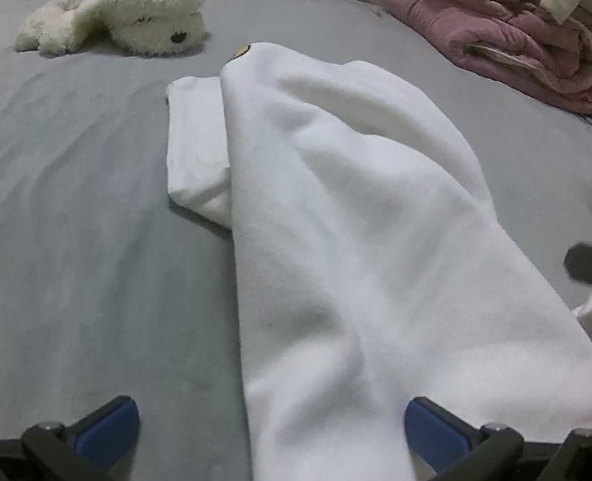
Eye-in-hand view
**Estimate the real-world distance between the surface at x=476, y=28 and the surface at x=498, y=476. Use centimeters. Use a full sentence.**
The distance of the surface at x=476, y=28 from the surface at x=498, y=476 is about 88.9 cm.

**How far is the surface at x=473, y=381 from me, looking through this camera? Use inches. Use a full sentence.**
The camera sees the surface at x=473, y=381 at a depth of 5.7 in.

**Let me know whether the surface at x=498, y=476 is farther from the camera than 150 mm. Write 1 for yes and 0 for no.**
0

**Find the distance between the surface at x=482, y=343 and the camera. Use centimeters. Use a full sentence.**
The distance from the camera to the surface at x=482, y=343 is 14.9 cm.

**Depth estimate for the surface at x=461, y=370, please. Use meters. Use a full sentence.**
The camera is separated from the surface at x=461, y=370 by 0.147 m.

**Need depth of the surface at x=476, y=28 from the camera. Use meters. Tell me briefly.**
The surface at x=476, y=28 sits 0.726 m from the camera.

